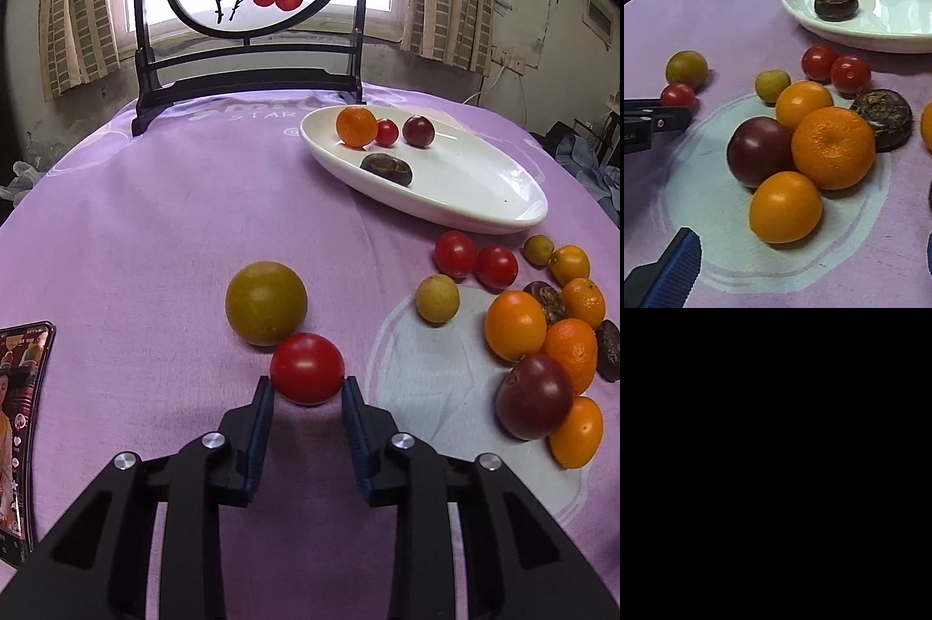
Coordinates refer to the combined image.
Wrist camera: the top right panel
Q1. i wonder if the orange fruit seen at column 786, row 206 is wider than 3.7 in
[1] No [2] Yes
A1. 1

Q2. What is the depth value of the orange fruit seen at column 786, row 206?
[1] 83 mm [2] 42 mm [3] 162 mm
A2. 3

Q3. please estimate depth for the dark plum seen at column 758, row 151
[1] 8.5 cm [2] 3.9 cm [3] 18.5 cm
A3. 3

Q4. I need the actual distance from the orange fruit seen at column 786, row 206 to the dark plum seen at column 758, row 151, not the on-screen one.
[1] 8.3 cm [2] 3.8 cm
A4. 2

